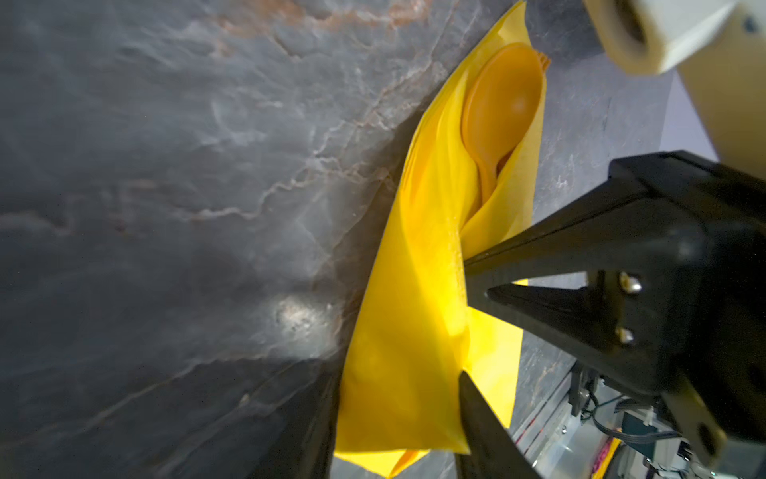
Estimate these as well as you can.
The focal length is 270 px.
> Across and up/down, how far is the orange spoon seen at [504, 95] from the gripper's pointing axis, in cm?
Go 5.2 cm to the right and 8.6 cm up.
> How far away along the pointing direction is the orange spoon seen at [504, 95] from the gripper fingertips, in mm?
Approximately 68 mm.
